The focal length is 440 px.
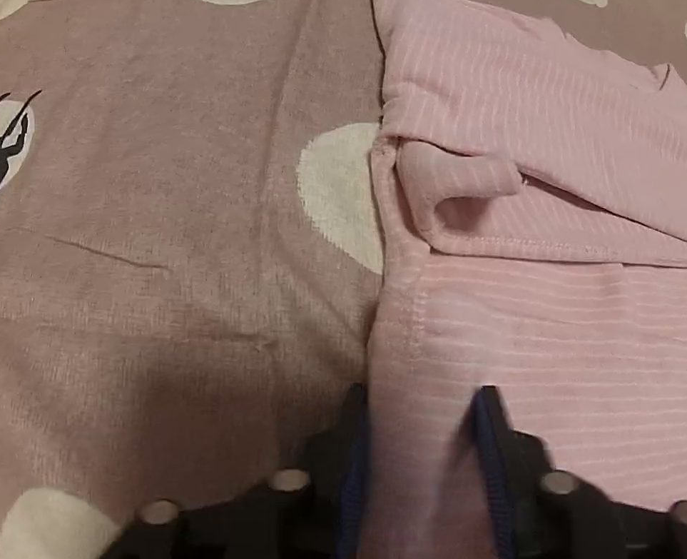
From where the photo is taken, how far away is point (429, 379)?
120mm

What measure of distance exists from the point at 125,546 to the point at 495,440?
0.082 m

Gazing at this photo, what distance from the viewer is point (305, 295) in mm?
135

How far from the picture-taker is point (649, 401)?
0.428 feet

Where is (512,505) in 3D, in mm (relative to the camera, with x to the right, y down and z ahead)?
(30, 43, 71)

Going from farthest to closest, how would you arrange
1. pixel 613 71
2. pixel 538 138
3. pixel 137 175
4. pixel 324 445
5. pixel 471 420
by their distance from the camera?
pixel 613 71 → pixel 538 138 → pixel 137 175 → pixel 471 420 → pixel 324 445

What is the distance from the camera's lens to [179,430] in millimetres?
111

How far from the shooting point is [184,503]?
0.101 metres

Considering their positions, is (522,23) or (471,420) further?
(522,23)

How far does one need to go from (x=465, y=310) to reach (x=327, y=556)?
89mm

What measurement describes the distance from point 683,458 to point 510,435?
98 millimetres

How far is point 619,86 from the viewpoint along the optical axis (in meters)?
0.240

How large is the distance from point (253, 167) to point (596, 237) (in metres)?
0.144

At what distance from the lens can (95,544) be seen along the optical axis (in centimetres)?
9.0

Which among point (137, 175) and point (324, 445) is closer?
point (324, 445)

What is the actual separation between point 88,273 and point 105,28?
160mm

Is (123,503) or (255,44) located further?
(255,44)

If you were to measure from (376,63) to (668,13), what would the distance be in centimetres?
43.7

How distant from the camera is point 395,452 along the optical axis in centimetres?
10.9

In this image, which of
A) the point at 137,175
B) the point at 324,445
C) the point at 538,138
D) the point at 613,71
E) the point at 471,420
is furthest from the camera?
the point at 613,71

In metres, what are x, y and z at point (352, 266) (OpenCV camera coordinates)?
(0.003, -0.004, 0.144)

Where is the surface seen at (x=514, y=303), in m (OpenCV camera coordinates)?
(0.059, 0.008, 0.144)

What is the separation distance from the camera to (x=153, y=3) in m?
0.208
